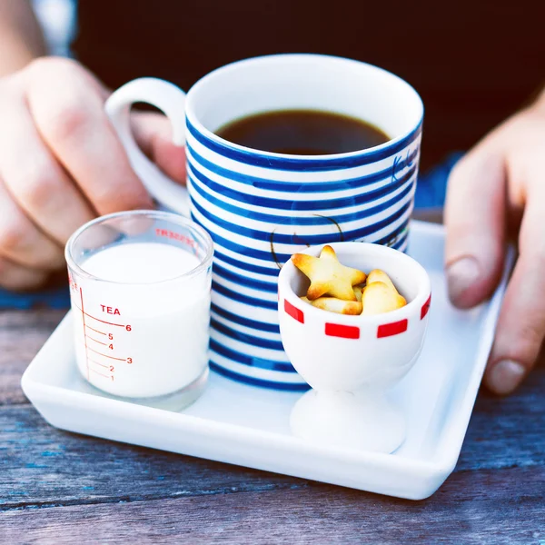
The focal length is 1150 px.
**Less than 8.3 in between the lens and the star-shaped cookie at (328, 275)?**
no

**Check whether the distance from the camera to the glass measuring cup at (142, 305) exceeds 29 in.**
no

**Give me the range from the camera to the white ceramic tray at (269, 411).**
about 16.1 in

**how much further is the spot at pixel (2, 388) than the white egg cup at (352, 351) from the cam**
about 2.9 in

**So how far away from us is the spot at pixel (219, 349) in this picture?**
about 16.5 in

**How much distance separates the camera from the spot at pixel (308, 366)?**
about 14.3 in

**Which is further into the scene, the black coffee at (303, 132) or the blue and white striped mug at (278, 185)?**
the black coffee

